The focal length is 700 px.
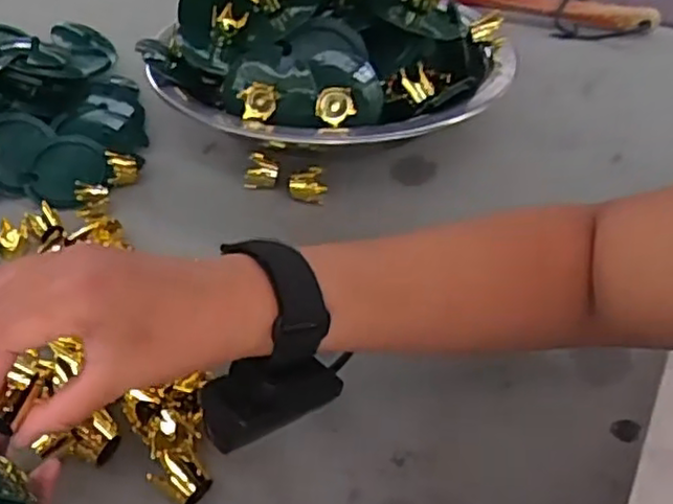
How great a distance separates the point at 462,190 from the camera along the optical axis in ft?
2.025

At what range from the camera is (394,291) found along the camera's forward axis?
350 millimetres

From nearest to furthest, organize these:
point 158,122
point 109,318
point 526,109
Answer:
point 109,318, point 158,122, point 526,109

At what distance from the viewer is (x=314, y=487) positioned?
1.216 feet

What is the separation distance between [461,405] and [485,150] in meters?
0.277

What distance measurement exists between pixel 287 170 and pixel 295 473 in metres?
0.282

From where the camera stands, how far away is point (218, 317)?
301 millimetres

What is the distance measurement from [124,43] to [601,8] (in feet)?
1.709

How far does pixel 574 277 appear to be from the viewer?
1.237 ft

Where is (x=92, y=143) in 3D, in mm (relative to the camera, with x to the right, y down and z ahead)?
(-209, -94, 575)

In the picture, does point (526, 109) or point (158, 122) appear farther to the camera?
point (526, 109)

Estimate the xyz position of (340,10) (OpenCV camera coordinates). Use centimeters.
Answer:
(-0.1, -18.9, 57.1)

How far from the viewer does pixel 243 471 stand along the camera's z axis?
0.377 metres

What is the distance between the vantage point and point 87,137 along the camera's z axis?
1.896 ft

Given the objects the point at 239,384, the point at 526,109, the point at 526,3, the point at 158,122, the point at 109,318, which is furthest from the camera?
the point at 526,3

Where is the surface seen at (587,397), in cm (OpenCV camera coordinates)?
(13.9, 8.5, 44.6)

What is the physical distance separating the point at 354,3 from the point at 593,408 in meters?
0.339

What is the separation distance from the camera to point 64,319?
25.7 centimetres

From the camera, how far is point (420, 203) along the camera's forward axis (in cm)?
60.5

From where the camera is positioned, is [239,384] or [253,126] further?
[253,126]

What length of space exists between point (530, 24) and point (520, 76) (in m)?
0.098

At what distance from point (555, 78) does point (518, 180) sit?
6.51 inches

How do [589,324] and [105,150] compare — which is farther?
[105,150]
